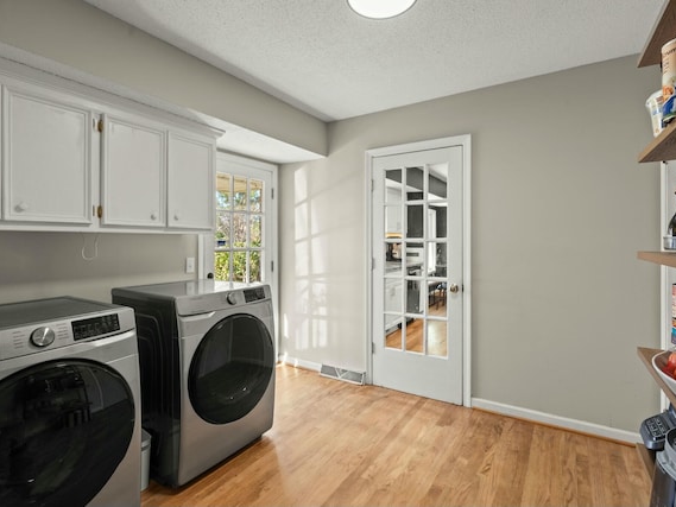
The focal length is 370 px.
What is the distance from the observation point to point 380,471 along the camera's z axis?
2.01m

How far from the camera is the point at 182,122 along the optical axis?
2.30m

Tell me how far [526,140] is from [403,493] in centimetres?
232

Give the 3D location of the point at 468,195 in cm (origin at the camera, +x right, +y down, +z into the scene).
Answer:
(98, -43, 275)

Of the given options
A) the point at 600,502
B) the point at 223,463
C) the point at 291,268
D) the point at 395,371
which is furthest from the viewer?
the point at 291,268

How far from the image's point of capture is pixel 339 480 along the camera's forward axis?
194cm

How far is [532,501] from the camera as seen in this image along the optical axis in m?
1.77

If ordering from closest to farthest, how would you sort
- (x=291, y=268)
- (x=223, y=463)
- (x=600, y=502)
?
(x=600, y=502), (x=223, y=463), (x=291, y=268)

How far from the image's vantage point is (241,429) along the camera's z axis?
2.13 metres

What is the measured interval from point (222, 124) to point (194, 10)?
73 centimetres

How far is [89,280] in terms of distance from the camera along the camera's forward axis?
7.09 feet

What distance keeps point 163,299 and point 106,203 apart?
59cm

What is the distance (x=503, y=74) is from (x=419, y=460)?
251cm

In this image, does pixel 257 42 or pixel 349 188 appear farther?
pixel 349 188

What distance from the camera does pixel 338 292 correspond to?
3.42 metres

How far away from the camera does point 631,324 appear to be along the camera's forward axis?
88.7 inches

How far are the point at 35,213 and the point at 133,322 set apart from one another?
662mm

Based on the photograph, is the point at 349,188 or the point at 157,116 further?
the point at 349,188

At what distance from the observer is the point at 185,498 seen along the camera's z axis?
1800mm

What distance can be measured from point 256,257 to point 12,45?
2291mm

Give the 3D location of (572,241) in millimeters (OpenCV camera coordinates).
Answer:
(1536, -78, 2412)

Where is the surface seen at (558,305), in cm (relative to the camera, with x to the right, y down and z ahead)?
(148, 35, 246)

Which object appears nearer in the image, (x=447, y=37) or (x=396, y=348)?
(x=447, y=37)
